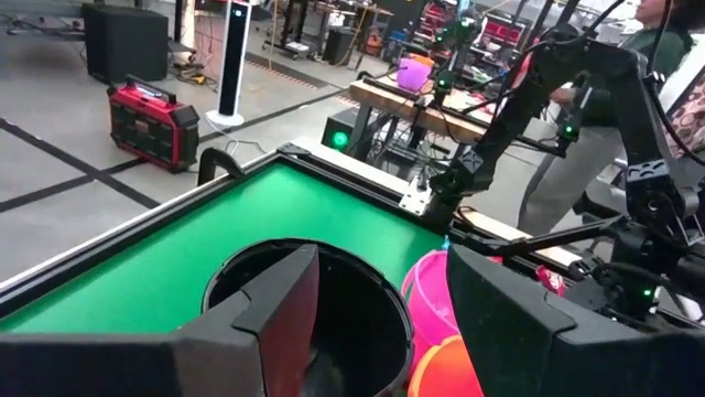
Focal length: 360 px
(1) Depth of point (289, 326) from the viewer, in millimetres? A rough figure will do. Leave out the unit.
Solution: 74
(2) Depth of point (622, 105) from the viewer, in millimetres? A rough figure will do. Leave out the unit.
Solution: 462
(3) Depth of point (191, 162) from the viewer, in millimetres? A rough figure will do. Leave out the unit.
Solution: 2264
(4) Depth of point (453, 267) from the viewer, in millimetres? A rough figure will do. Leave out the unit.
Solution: 102
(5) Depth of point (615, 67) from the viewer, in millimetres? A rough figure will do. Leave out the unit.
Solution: 463
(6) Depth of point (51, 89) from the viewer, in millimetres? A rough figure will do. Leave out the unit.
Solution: 2640
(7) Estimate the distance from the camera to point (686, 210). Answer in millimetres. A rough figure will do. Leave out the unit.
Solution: 412
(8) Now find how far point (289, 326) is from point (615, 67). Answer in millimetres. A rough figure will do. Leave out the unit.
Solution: 564
